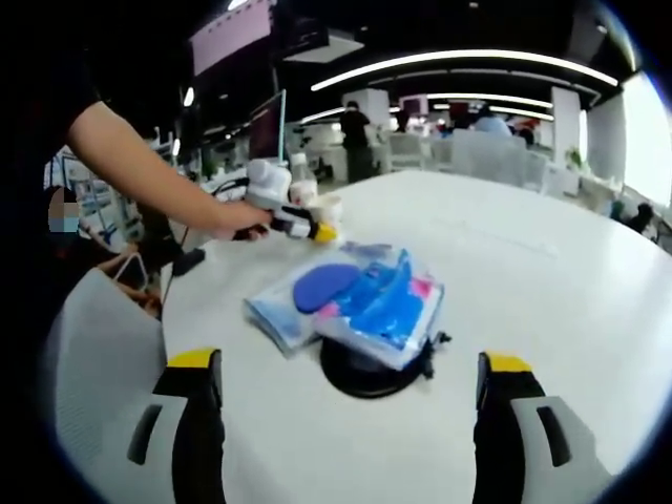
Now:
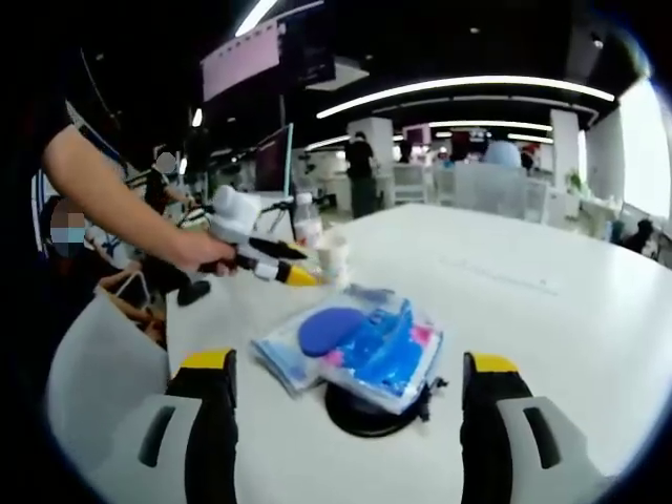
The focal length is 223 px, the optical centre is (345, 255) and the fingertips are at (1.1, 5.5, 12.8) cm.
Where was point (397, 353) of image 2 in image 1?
[396, 305]
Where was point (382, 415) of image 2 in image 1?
[382, 371]
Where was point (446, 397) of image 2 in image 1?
[450, 353]
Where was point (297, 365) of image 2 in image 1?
[291, 323]
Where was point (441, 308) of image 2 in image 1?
[441, 264]
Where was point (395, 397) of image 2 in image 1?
[395, 351]
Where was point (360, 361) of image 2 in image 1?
[356, 311]
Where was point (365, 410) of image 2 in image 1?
[364, 367]
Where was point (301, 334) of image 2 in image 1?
[295, 291]
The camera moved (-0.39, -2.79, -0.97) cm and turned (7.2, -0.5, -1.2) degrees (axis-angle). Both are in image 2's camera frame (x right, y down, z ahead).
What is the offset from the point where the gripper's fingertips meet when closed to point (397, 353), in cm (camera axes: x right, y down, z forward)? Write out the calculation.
Match in image 1: (396, 305)
Lens distortion: too large to triangulate
Depth by eye: about 21.3 cm
Right of the camera: about 5.4 cm
Down from the camera: about 10.2 cm
Offset = (right, down, depth) - fingertips = (5.4, 10.2, 21.3) - (1.1, 5.5, 12.8) = (4.3, 4.7, 8.5) cm
Between the fingers? no
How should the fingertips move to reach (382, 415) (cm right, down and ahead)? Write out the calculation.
Match in image 1: (382, 371)
Lens distortion: too large to triangulate
Depth by eye: about 17.9 cm
Right of the camera: about 3.7 cm
Down from the camera: about 16.0 cm
Offset = (right, down, depth) - fingertips = (3.7, 16.0, 17.9) - (1.1, 5.5, 12.8) = (2.6, 10.5, 5.1) cm
Between the fingers? no
